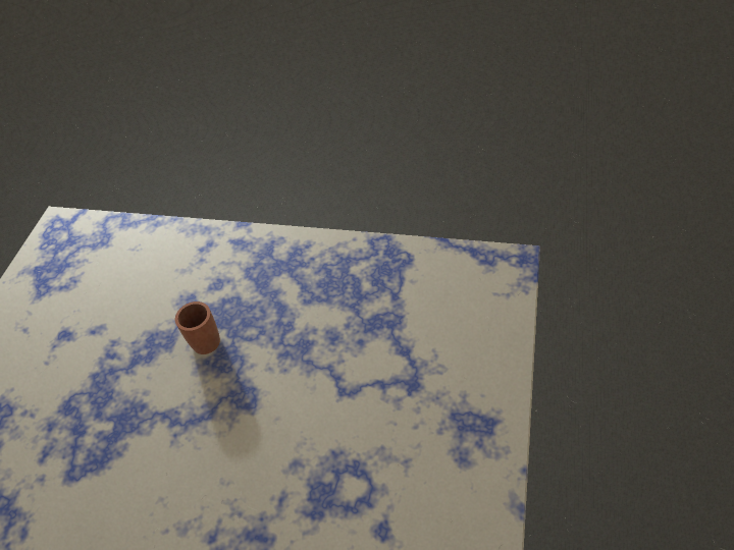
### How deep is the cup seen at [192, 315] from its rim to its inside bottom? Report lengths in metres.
0.055

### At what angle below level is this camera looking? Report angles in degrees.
51

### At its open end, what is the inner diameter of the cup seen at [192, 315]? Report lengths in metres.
0.037

